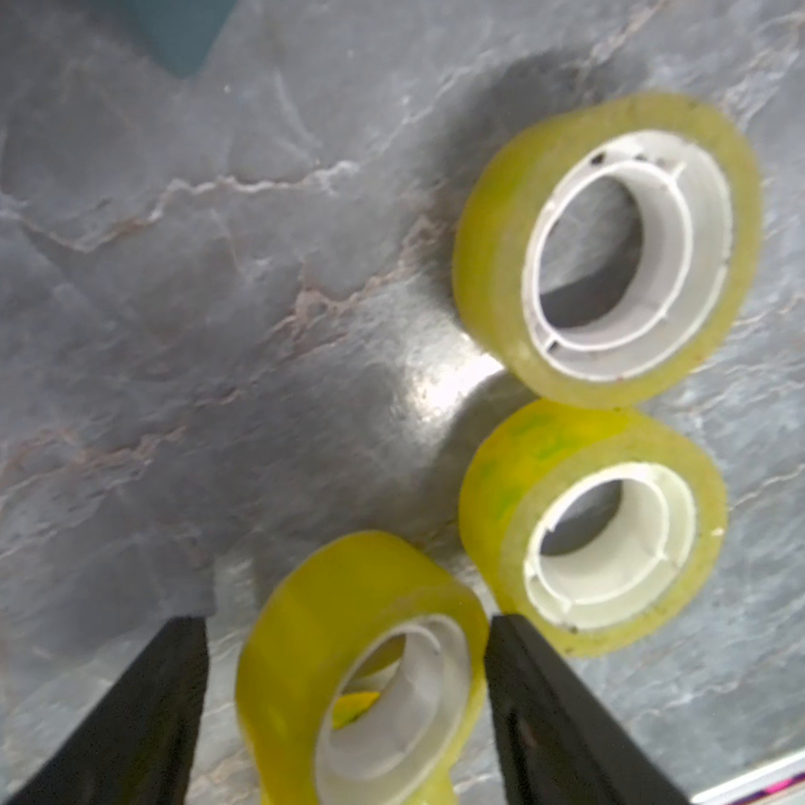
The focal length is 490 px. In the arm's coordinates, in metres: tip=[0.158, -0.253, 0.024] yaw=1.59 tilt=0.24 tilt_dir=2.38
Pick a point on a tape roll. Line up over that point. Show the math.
Tape roll: pixel (351, 659)
Spot straight below the gripper: (337, 640)
Error right in the image: about 0.000 m
Error up in the image: about 0.010 m, ignoring height (the point only appears below the landing spot because of the viewpoint)
Image right, in the arm's axes = (cos(yaw), sin(yaw)) = (cos(1.59), sin(1.59)) = (-0.019, 1.000)
Image up, in the arm's axes = (-sin(yaw), cos(yaw)) = (-1.000, -0.019)
Move = error right * image right + error up * image up = 0.000 * (-0.019, 1.000) + 0.010 * (-1.000, -0.019) = (-0.010, 0.000) m
New position = tip + move = (0.158, -0.253) + (-0.010, 0.000) = (0.148, -0.253) m
Length of the move = sqrt((-0.010)^2 + 0.000^2) = 0.010 m
Lined up before the move (within 0.02 m)? 0.010 < 0.02, so yes
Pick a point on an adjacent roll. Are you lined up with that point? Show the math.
Adjacent roll: pixel (594, 523)
Spot straight below the gripper: (337, 640)
Error right in the image: about 0.061 m
Error up in the image: about 0.011 m
Image right, in the arm's axes = (cos(yaw), sin(yaw)) = (cos(1.59), sin(1.59)) = (-0.019, 1.000)
Image up, in the arm's axes = (-sin(yaw), cos(yaw)) = (-1.000, -0.019)
Move = error right * image right + error up * image up = 0.061 * (-0.019, 1.000) + 0.011 * (-1.000, -0.019) = (-0.012, 0.061) m
New position = tip + move = (0.158, -0.253) + (-0.012, 0.061) = (0.146, -0.192) m
Length of the move = sqrt((-0.012)^2 + 0.061^2) = 0.062 m
Lined up (within 0.02 m)? 0.062 >= 0.02, so no
